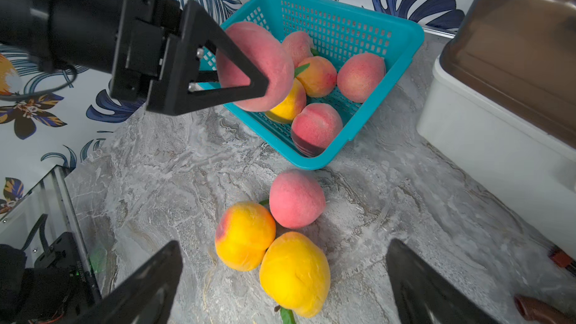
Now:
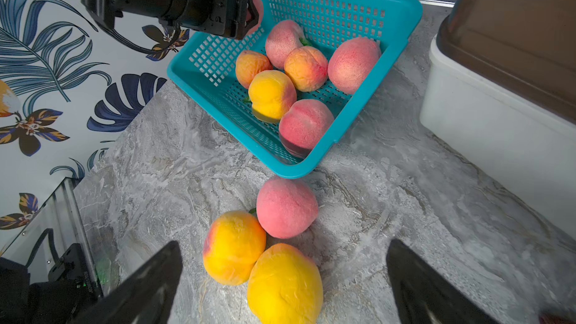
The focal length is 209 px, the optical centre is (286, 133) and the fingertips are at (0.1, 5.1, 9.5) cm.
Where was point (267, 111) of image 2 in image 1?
[279, 111]
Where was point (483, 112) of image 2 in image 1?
[474, 121]
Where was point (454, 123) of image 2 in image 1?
[447, 132]
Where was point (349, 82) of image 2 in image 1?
[356, 91]
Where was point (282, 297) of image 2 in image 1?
[297, 277]
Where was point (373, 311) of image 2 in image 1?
[374, 296]
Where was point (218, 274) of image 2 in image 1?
[231, 259]
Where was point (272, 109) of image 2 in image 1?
[285, 109]
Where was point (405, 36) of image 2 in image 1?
[410, 55]
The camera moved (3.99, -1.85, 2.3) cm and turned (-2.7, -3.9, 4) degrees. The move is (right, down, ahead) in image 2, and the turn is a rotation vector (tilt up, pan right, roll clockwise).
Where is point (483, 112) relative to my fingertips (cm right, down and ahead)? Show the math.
Same point in image 1: (474, 121)
Lens distortion: small
Corrected for the turn = (474, 121) rotated by (2.7, 3.9, -4) degrees = (501, 95)
Disparity in x = 501 - 483 = 18 px
Pixels from centre = 501 - 286 = 215 px
Depth = (focal length × move right - pixels from centre × move ahead) / disparity = (209 × 3.99 - 215 × 2.3) / 18 = (833.91 - 494.5) / 18 = 339.41 / 18 = 18.9 cm
Right of the camera = (x - centre x) × depth / focal length = (483 - 286) × 18.9 / 209 = 17.8 cm
Down from the camera = (y - centre y) × depth / focal length = (112 - 133) × 18.9 / 209 = -1.9 cm
From the fingertips = (right, down, depth) - fingertips = (17.8, -1.9, 18.9) - (0.1, 5.1, 9.5) = (17.7, -7.0, 9.4) cm
Is that point where the fingertips would close? no
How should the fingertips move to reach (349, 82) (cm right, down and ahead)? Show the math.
Same point in image 1: (356, 91)
Lens distortion: small
Corrected for the turn = (356, 91) rotated by (2.7, 3.9, -4) degrees = (370, 74)
Disparity in x = 370 - 349 = 21 px
Pixels from centre = 370 - 286 = 84 px
Depth = (focal length × move right - pixels from centre × move ahead) / disparity = (209 × 3.99 - 84 × 2.3) / 21 = (833.91 - 193.2) / 21 = 640.71 / 21 = 30.5 cm
Right of the camera ≈ 9.2 cm
Down from the camera ≈ -6.9 cm
From the fingertips = (right, down, depth) - fingertips = (9.2, -6.9, 30.5) - (0.1, 5.1, 9.5) = (9.1, -12.0, 21.0) cm
Is that point where the fingertips would close? no
